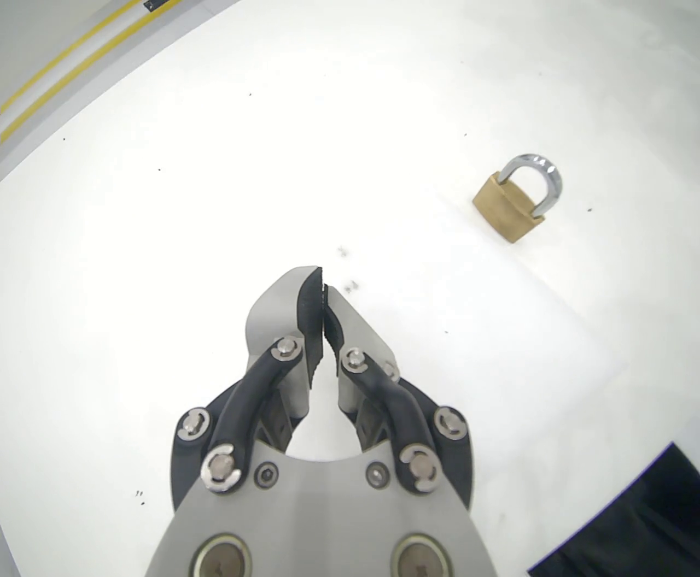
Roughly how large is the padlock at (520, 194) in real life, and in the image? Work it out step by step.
True size ≈ 5.6 cm
Endpoints: (489, 222), (554, 165)
Size in pixels = √((554 − 489)² + (222 − 165)²) = 86 px
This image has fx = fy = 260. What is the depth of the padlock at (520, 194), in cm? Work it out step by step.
Depth = focal length × true size ÷ size in pixels = 260 × 5.6 ÷ 86 = 16.9 cm
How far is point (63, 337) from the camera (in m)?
0.222
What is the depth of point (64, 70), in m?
1.205
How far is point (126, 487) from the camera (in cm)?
18.6
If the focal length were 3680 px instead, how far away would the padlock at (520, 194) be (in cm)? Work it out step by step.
Depth = focal length × true size ÷ size in pixels = 3680 × 5.6 ÷ 86 = 239.6 cm
